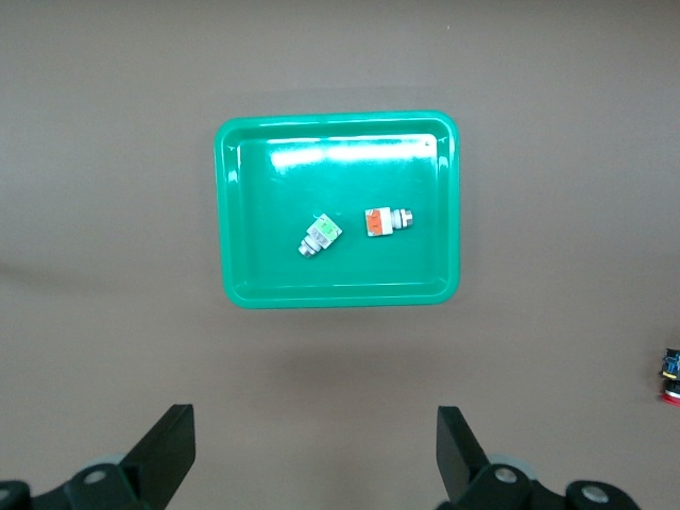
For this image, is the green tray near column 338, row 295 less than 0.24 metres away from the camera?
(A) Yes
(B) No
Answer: (B) No
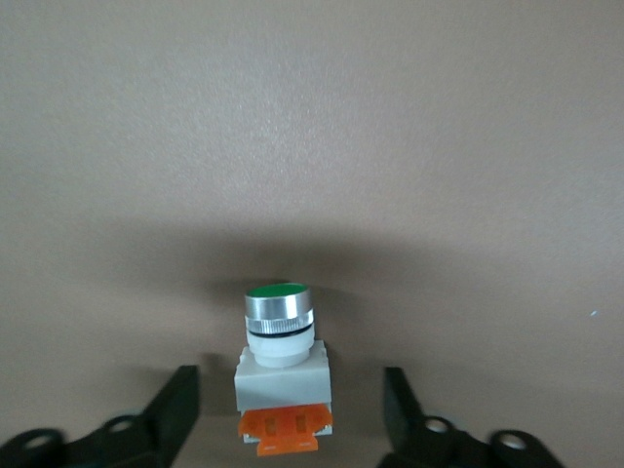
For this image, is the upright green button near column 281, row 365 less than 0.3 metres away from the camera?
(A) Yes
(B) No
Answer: (A) Yes
